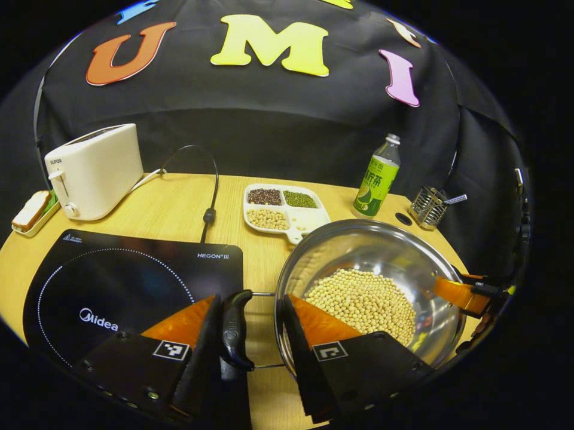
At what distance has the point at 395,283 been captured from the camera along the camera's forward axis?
0.23 m

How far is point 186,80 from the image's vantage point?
32.0 cm

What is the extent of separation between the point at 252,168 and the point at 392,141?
39.2 centimetres

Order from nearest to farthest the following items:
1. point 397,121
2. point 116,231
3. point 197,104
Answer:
1. point 116,231
2. point 197,104
3. point 397,121

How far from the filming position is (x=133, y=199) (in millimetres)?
289

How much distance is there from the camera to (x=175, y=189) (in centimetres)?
35.0

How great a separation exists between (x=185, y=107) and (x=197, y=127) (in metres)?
0.08

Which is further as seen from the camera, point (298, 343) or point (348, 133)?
point (348, 133)

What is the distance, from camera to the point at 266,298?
19.2 cm

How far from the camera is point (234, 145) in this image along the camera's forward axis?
48.0 cm

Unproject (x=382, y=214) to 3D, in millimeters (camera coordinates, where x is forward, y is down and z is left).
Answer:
(402, -3, -223)

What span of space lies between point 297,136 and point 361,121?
8.72 inches

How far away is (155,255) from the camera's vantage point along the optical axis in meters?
0.15

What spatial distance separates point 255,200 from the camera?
331 mm

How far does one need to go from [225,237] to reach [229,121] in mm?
365

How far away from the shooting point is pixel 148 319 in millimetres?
99

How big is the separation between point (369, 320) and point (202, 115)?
22.81 inches

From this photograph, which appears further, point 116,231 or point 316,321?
point 116,231

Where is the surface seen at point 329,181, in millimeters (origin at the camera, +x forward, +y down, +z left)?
(629, -126, -145)

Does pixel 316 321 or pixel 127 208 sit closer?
pixel 316 321

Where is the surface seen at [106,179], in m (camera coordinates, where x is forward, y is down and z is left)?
(0.212, -0.073, 0.304)

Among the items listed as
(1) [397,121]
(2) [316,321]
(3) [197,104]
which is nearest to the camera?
(2) [316,321]

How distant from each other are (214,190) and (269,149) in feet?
0.79
